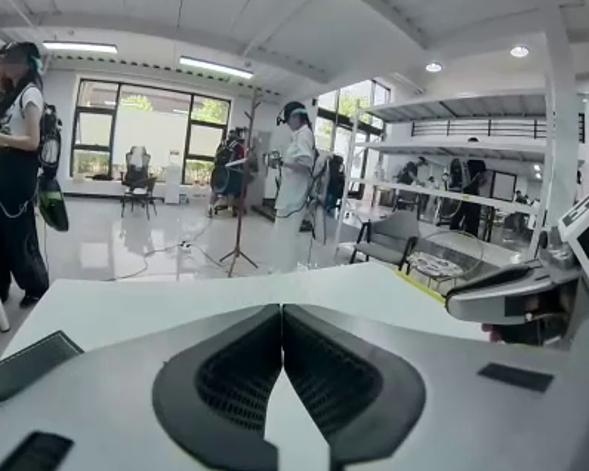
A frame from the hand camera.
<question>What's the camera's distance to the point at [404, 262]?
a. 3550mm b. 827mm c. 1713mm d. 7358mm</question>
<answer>c</answer>
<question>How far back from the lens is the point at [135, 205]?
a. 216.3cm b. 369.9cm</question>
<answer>b</answer>
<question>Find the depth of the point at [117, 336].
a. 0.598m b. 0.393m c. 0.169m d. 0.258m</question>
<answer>d</answer>
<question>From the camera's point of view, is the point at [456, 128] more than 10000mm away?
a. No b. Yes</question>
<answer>a</answer>
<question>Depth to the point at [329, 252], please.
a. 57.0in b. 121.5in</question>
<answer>b</answer>
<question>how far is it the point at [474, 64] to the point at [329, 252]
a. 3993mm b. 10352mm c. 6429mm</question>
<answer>c</answer>
